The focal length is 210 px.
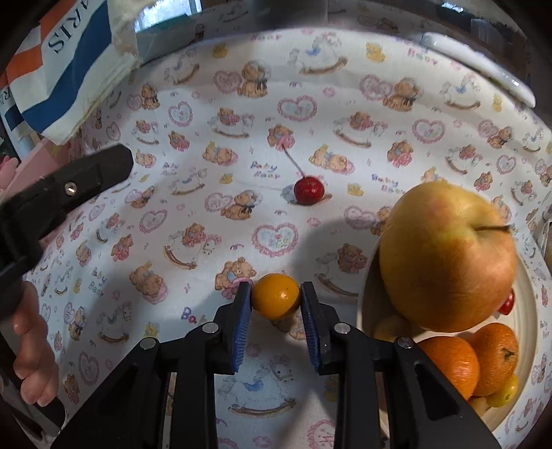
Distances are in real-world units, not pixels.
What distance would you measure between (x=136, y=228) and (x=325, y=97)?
0.226m

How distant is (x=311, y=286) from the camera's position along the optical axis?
11.1 cm

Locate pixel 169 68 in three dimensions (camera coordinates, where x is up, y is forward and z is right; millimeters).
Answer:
(169, 149, -110)

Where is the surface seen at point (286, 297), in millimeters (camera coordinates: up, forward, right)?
(-33, 105, 6)

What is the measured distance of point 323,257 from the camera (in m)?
0.154

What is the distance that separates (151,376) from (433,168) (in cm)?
28.8

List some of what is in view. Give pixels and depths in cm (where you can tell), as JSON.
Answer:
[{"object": "cherry", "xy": [309, 190], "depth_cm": 17.4}, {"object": "bowl", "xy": [528, 294]}, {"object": "small yellow fruit", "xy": [275, 295], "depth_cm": 10.4}, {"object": "apple", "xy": [449, 256], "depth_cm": 6.3}]

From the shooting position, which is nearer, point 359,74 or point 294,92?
point 359,74

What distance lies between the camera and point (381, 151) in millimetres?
196

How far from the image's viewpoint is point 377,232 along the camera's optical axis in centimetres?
16.2

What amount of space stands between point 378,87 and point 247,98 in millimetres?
119

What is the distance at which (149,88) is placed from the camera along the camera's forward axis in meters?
0.168

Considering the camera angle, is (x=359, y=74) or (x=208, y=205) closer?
(x=359, y=74)

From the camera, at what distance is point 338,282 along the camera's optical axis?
0.141 meters

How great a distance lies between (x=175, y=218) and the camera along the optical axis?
0.634ft

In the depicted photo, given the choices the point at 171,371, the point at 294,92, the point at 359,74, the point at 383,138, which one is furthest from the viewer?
the point at 383,138

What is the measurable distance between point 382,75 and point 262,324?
0.209 metres

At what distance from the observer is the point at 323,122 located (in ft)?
0.600
